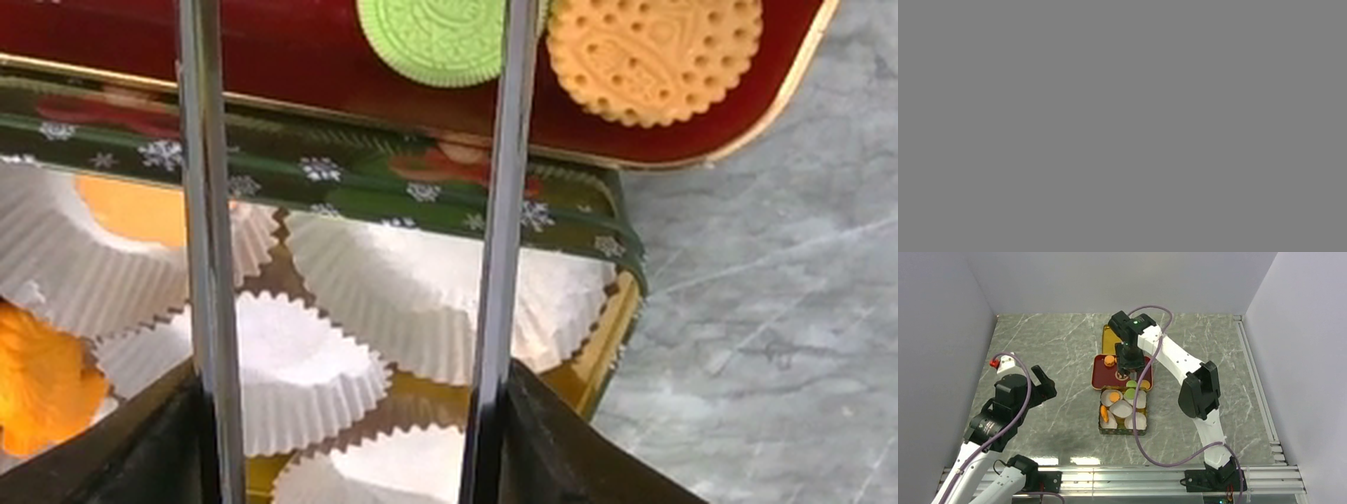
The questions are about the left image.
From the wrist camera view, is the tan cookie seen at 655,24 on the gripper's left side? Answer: no
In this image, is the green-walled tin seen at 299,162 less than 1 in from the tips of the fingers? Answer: no
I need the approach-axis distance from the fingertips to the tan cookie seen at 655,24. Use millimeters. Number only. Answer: 95
